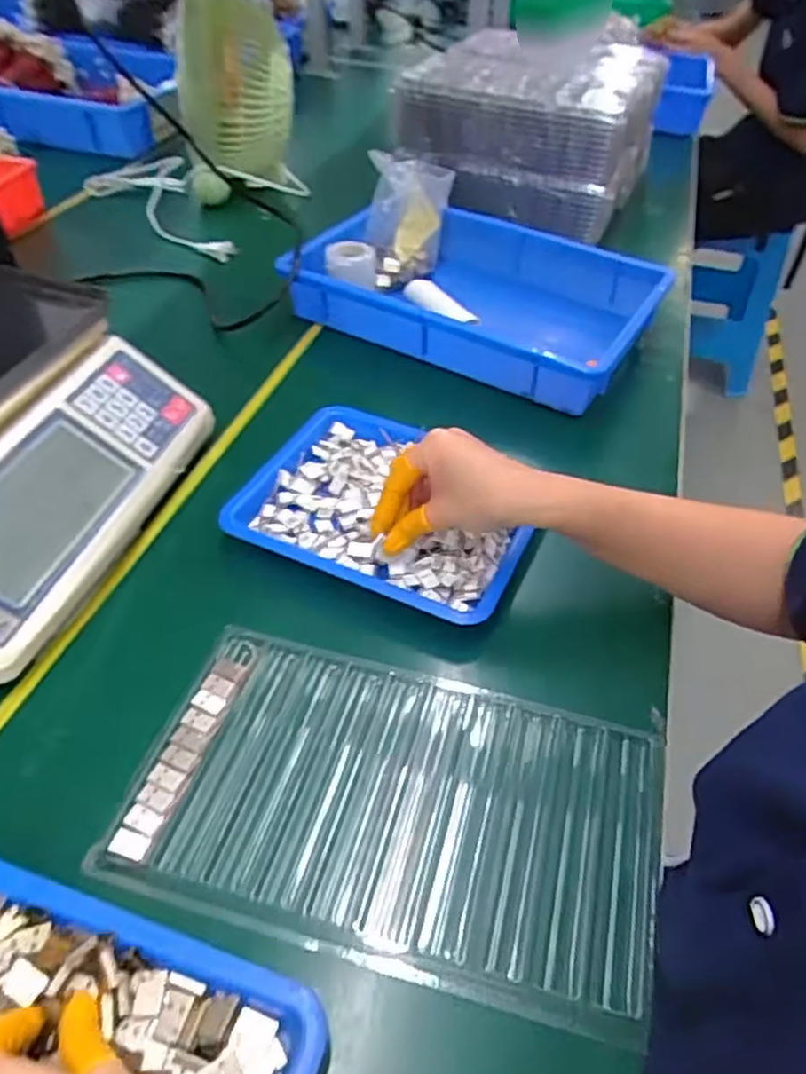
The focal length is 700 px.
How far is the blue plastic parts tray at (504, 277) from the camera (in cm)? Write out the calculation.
Edge pixels: (308, 242), (632, 350)
Physical size: about 37.5 cm
Apparent size = sqrt((632 - 308)^2 + (350 - 242)^2) = 342 px
Depth = focal length * physical size / apparent size = 700 * 37.5 / 342 = 76.8 cm
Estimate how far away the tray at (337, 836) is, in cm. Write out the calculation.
Edge pixels: (124, 790), (652, 942)
Physical size: about 31.5 cm
Apparent size = sqrt((652 - 124)^2 + (942 - 790)^2) = 549 px
Depth = focal length * physical size / apparent size = 700 * 31.5 / 549 = 40.2 cm
